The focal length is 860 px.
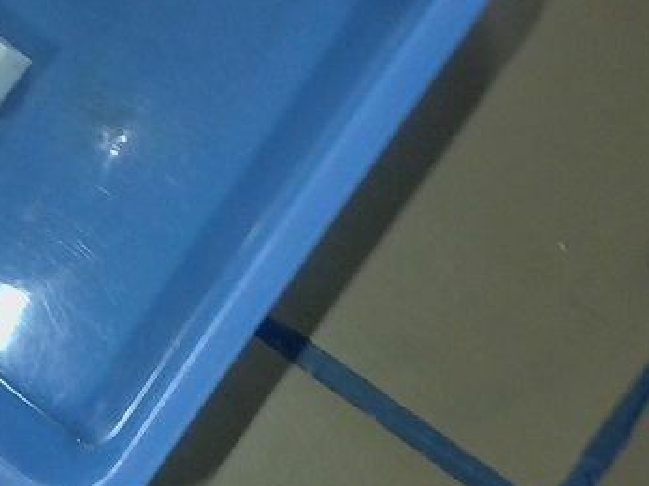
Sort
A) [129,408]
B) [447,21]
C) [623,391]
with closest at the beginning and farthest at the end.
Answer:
[447,21], [623,391], [129,408]

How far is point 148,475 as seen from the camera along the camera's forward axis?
0.942 feet

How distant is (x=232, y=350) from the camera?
0.285 meters

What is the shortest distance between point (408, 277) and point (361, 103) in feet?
0.220

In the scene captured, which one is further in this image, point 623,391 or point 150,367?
point 150,367

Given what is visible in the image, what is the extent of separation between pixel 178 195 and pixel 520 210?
12.4cm

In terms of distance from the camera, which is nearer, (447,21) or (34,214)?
(447,21)

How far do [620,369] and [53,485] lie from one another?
0.198 metres

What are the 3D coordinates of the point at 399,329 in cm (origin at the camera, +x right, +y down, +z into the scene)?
(2.7, 3.1, 31.0)

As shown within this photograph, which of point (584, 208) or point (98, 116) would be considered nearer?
point (584, 208)

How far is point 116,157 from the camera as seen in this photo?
326mm

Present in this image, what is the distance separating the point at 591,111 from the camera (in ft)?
0.993

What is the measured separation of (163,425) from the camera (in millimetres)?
287

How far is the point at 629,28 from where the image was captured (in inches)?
11.89

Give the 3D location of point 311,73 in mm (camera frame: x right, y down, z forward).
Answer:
(-5, -62, 316)

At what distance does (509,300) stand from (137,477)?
141 mm

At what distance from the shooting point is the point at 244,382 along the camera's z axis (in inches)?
12.50

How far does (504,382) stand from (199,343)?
107mm

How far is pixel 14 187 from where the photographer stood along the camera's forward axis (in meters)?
0.331

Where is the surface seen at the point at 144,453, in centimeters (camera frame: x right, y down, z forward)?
(-6.0, 7.1, 28.7)

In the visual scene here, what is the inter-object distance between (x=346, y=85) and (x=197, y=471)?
15.3cm

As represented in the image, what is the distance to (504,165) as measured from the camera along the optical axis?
0.306 metres

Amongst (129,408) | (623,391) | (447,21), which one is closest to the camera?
(447,21)
